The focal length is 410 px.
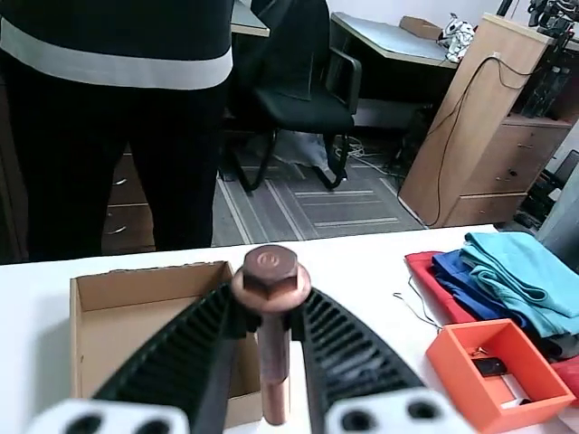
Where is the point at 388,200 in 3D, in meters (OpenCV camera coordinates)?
(0.475, -0.075, 1.966)

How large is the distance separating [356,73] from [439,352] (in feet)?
4.709

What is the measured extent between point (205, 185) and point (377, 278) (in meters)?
0.490

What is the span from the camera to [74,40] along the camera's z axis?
0.574 metres

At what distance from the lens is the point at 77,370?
1.063 feet

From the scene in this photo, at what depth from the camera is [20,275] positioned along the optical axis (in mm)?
434

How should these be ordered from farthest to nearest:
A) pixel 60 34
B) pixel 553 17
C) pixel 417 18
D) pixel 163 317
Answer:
pixel 417 18, pixel 553 17, pixel 60 34, pixel 163 317

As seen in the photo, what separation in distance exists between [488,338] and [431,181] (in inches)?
57.30

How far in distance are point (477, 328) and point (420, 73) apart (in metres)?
1.934

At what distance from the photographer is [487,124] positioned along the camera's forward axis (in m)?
1.581

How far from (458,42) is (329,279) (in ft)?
5.169

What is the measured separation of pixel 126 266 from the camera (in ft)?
1.552

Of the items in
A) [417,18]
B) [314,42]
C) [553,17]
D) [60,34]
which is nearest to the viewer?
[60,34]

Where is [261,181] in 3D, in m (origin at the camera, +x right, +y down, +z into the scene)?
(-0.121, -0.145, 1.707)

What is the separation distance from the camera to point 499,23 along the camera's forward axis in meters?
1.492

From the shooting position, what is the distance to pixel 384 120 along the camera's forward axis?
7.713ft

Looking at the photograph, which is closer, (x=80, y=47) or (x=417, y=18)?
(x=80, y=47)

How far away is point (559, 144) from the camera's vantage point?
173.7 cm

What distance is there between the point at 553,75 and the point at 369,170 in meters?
0.887

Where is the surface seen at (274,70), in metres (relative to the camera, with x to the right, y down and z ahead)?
(-0.064, -0.605, 1.696)

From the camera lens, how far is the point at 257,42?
5.281ft

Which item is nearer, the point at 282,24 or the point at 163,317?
the point at 163,317

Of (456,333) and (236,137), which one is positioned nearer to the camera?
(456,333)
